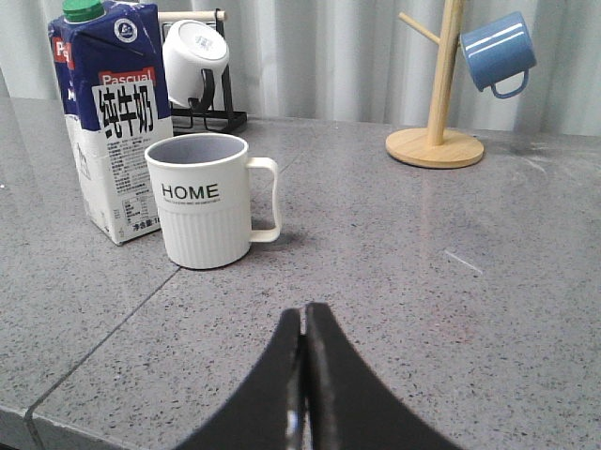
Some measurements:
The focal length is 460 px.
**Tell me the distance from the viewpoint to point (159, 292).
1) 75mm 2) 127mm 3) 370mm 4) 217mm**
3) 370mm

**Find the distance between point (144, 124) and the camera.
1) 405mm 2) 95mm 3) 196mm**
1) 405mm

**For this image, is point (170, 47) less than 480mm away from the camera?
1) No 2) Yes**
1) No

**I need to know which is nearer the camera, point (292, 206) or point (273, 308).
1) point (273, 308) 2) point (292, 206)**
1) point (273, 308)

**Range to point (495, 186)?
1) 261mm 2) 374mm 3) 765mm 4) 535mm**
4) 535mm

**How far is point (159, 292) located from point (144, 124)?
1) 147mm 2) 71mm**
1) 147mm

